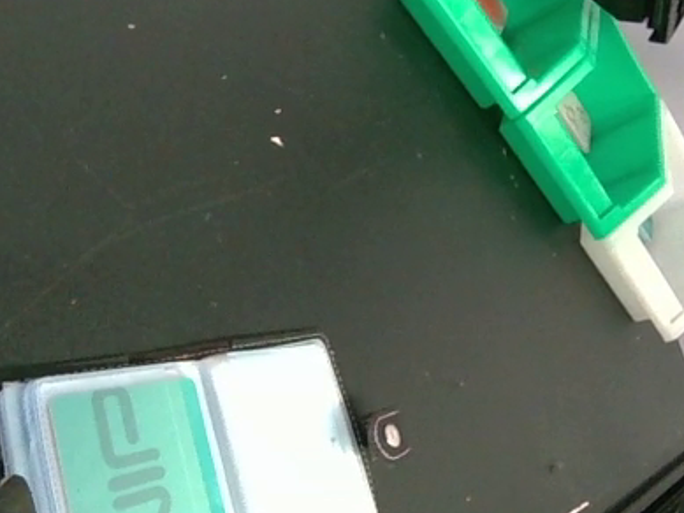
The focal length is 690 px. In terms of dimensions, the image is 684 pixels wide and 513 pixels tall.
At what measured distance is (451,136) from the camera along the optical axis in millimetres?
455

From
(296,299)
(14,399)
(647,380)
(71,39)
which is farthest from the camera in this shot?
(647,380)

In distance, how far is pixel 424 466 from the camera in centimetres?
31.6

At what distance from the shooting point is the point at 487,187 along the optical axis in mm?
468

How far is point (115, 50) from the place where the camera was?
10.70 inches

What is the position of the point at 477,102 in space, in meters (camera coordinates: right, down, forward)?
(0.097, -0.110, 0.499)

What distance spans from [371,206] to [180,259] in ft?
0.425

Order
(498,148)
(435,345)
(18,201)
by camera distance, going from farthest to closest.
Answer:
(498,148)
(435,345)
(18,201)

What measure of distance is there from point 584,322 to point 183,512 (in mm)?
378

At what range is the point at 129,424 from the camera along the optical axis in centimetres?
20.5

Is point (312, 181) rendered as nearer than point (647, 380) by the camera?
Yes

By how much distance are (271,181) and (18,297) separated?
0.130 metres

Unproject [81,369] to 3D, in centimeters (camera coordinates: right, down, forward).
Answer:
(-8.1, 3.5, 21.4)

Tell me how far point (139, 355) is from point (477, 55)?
0.325 metres

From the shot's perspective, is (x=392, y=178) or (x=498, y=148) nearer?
(x=392, y=178)

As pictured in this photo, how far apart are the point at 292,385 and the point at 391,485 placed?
0.239 ft

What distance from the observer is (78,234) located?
230 mm

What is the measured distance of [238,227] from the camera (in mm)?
285

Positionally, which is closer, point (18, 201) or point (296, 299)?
point (18, 201)

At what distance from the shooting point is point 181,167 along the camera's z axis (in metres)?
0.275

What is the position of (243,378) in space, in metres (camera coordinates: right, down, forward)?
(-0.035, 0.044, 0.245)

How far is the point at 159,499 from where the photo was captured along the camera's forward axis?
0.204 m

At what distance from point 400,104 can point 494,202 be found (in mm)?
100
